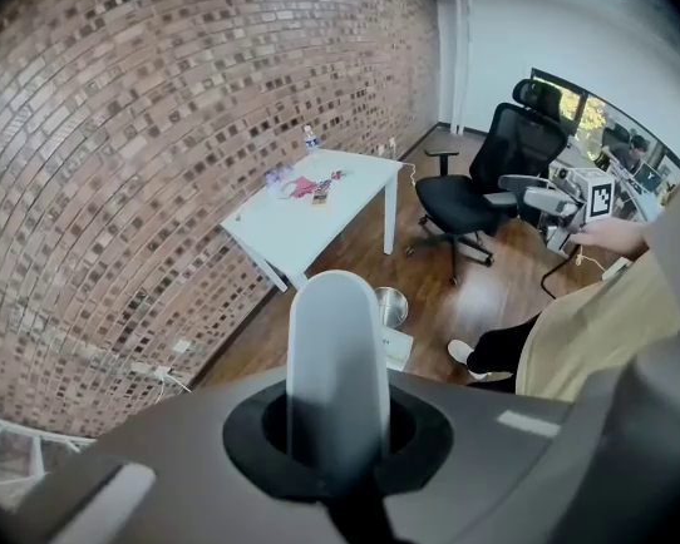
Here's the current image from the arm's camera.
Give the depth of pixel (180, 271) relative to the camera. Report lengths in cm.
Approx. 78.0 centimeters.
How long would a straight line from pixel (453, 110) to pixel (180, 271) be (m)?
Approx. 3.960 meters.
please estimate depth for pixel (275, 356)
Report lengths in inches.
Approx. 47.1 inches.
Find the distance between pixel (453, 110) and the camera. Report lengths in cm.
Approx. 223.0 centimeters.
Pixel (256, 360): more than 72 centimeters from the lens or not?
Yes.
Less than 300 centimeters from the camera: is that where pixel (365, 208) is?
Yes.
